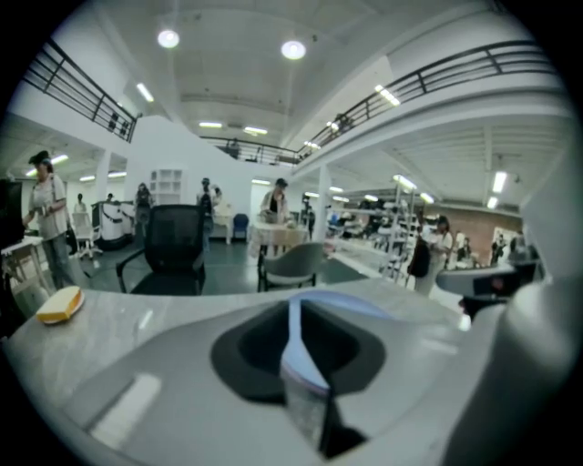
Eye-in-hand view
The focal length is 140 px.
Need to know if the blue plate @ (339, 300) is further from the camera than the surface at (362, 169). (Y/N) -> N
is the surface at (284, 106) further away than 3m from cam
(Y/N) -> Y
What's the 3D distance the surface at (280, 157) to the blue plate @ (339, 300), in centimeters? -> 601.3
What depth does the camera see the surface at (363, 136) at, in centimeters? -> 210.2
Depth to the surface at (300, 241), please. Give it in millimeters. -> 1786
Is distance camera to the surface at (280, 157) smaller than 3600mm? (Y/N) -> N
